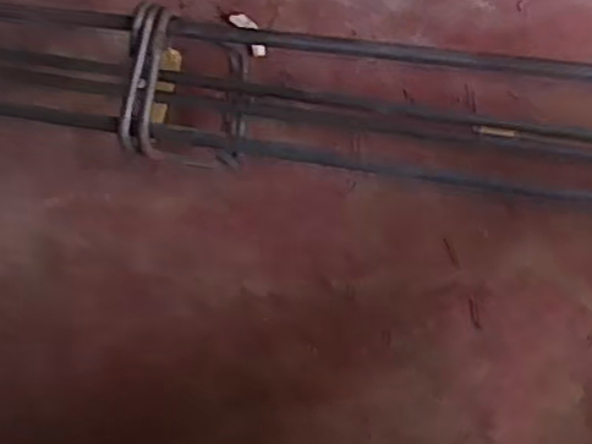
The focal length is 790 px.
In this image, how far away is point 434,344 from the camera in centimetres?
47.3

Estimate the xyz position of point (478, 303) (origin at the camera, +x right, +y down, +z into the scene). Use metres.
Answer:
(0.109, 0.049, 0.467)

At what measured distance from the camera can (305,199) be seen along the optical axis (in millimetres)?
490

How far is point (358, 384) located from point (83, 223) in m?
0.21

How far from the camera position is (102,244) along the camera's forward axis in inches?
20.92

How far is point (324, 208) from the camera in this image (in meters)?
0.49

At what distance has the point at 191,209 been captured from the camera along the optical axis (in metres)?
0.52

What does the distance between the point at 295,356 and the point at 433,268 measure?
104 millimetres

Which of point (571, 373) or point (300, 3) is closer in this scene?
point (571, 373)

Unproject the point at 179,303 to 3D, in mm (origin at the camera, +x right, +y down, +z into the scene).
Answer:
(-74, 52, 522)

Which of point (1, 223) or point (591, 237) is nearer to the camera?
point (591, 237)

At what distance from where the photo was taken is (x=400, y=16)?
0.48 meters

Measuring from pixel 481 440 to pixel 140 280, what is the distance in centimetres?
23.5

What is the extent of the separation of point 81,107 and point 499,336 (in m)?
0.27

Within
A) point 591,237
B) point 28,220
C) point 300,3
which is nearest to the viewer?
point 591,237

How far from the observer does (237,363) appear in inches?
20.47

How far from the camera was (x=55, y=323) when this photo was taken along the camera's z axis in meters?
0.54

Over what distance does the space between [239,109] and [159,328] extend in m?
0.16

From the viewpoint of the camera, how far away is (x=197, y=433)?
1.741ft

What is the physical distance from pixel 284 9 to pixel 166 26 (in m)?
0.16

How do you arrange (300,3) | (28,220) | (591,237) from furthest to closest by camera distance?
(28,220), (300,3), (591,237)

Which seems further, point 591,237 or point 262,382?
point 262,382

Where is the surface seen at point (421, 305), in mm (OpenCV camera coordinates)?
(75, 50, 475)
